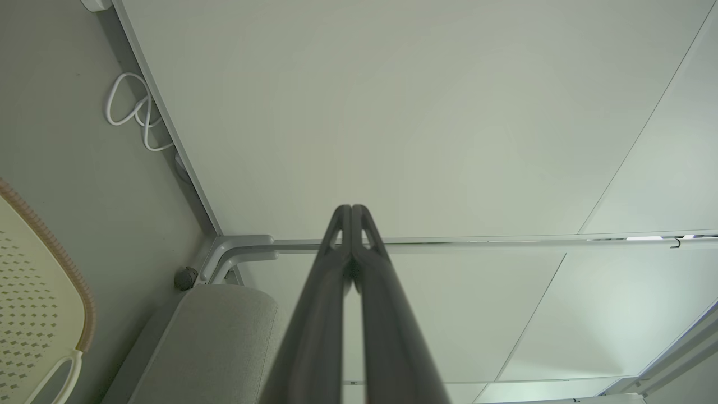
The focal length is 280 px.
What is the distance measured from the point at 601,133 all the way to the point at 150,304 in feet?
4.035

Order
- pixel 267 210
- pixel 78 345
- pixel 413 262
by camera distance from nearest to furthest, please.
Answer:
1. pixel 78 345
2. pixel 267 210
3. pixel 413 262

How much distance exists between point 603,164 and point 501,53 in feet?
1.493

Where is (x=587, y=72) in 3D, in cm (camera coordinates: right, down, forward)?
(50.5, -26.9, 59.2)

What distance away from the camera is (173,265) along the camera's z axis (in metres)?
0.767

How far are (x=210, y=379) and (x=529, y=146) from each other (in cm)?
87.8

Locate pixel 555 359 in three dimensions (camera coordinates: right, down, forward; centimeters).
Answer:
(101.2, 87.2, 137.8)

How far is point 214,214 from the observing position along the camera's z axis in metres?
0.852

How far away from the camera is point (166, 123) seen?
0.666 metres

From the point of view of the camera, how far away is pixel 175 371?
0.496 m

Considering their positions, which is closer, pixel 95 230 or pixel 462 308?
pixel 95 230

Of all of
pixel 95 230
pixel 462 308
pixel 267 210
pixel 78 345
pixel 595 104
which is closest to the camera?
pixel 78 345

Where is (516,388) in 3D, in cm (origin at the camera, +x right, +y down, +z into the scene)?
(93.2, 117.5, 159.4)

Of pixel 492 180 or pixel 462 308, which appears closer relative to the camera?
pixel 492 180

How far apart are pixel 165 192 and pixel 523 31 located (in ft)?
3.149

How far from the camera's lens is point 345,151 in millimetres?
715

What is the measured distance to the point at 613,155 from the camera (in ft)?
2.345

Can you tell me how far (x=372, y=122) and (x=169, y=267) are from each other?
691 mm

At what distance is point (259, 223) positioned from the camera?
0.872 metres

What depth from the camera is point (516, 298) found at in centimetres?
109.1

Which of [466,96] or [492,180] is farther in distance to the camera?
[492,180]

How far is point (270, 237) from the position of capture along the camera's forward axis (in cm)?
91.0

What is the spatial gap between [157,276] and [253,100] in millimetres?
529
